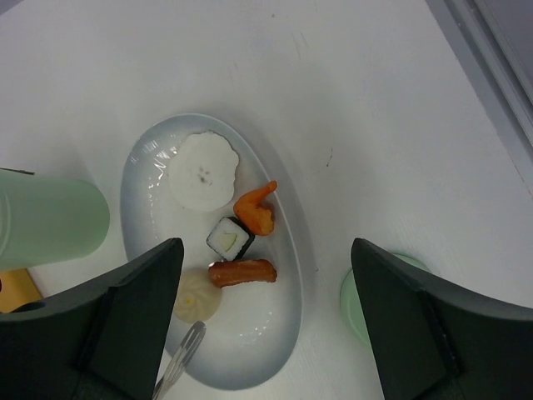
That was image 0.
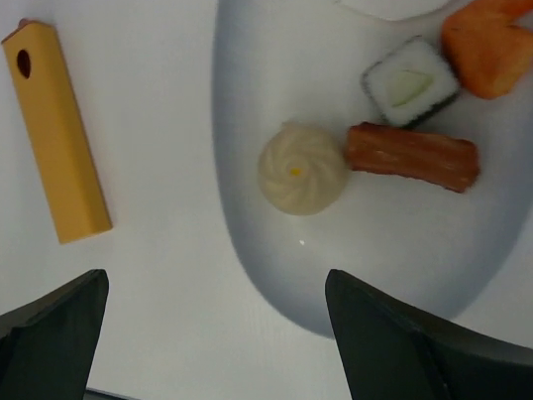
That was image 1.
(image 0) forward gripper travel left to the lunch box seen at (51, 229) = 11.8 cm
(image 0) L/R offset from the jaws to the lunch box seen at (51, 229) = left: 22.8 cm
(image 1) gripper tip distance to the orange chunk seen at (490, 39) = 18.5 cm
